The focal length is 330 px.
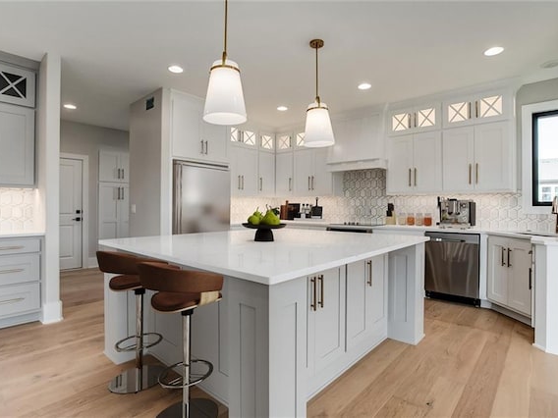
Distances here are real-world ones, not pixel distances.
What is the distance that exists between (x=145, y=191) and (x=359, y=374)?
10.9ft

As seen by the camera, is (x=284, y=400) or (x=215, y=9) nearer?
(x=284, y=400)

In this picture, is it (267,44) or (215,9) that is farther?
(267,44)

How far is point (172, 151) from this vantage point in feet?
13.2

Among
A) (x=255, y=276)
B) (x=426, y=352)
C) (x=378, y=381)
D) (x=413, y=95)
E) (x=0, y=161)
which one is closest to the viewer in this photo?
(x=255, y=276)

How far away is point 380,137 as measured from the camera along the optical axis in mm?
4614

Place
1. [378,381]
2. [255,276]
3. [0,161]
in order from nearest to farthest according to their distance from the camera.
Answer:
[255,276] → [378,381] → [0,161]

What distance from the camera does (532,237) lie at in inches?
106

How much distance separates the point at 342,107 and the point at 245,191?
78.5 inches

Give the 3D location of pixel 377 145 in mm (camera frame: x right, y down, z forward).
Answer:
(1385, -890, 4618)

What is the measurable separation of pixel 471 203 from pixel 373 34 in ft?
7.97

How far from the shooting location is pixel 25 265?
3118 mm

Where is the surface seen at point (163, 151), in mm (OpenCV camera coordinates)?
(-1399, -696, 3966)

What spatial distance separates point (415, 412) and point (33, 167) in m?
3.97

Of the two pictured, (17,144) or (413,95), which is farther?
(413,95)

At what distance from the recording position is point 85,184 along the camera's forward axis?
5.83 meters

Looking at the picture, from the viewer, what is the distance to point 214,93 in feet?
6.19

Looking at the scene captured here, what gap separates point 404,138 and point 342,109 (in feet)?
3.25

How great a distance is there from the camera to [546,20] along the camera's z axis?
8.26ft

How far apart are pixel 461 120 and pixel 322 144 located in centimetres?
248

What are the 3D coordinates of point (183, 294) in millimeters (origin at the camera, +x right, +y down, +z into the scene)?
(-457, 410, 1562)

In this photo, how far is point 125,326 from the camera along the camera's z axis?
2378 mm

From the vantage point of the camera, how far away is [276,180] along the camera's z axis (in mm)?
5949
